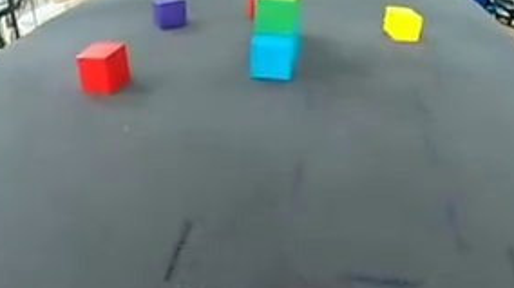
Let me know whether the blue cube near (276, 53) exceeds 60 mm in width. No.
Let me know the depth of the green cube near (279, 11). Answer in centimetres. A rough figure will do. Close to 26 cm.
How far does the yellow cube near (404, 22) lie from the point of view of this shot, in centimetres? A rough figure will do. The camera is 36 cm from the yellow cube near (404, 22).
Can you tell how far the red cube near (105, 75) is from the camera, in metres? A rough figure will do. The depth is 0.25 m.
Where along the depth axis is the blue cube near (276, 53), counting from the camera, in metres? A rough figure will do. About 0.27 m from the camera.
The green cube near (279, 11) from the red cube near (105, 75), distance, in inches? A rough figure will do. Roughly 5 in in a straight line.
